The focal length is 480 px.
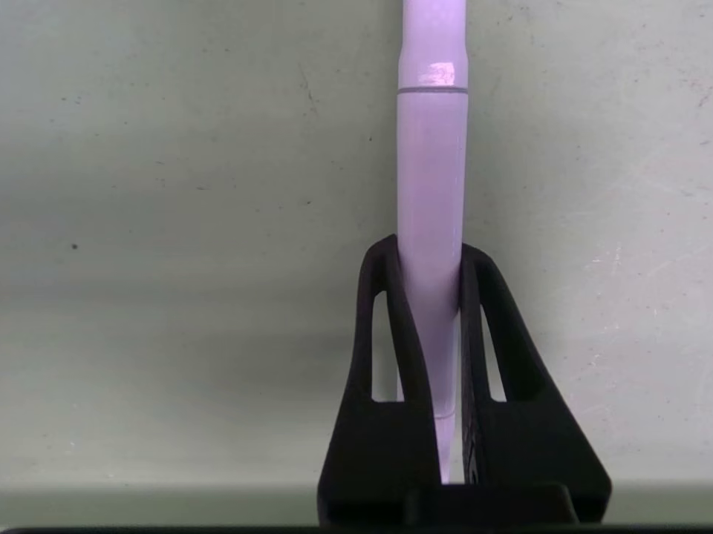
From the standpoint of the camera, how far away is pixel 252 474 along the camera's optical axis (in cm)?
15.3

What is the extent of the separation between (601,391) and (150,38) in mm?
155

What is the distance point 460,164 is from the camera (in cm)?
10.8

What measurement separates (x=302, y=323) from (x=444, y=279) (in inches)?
1.81

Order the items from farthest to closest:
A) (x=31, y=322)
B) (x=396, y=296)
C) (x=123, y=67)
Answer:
(x=31, y=322) > (x=123, y=67) > (x=396, y=296)

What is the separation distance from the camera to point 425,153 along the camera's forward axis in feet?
0.349

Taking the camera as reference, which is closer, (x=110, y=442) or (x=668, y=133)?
(x=668, y=133)

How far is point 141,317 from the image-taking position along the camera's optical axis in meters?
0.143

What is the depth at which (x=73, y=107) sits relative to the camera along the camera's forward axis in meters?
0.130

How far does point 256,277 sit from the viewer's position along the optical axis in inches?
5.35

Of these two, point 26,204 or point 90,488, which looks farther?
point 90,488

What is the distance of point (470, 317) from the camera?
0.098m

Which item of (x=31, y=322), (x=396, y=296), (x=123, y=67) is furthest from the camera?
(x=31, y=322)

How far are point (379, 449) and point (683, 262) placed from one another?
0.102 m

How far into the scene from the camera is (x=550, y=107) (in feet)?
0.383

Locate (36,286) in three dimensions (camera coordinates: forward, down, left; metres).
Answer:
(0.144, 0.006, 0.092)

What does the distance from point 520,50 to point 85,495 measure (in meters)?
0.186

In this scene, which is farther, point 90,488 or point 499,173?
point 90,488

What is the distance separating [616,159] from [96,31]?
0.135 m

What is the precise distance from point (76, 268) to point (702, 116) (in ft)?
0.565

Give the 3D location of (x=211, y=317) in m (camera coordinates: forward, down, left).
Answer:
(0.140, 0.014, 0.041)

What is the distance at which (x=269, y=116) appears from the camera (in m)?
0.125

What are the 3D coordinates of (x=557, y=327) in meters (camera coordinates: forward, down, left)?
(0.130, 0.017, -0.057)
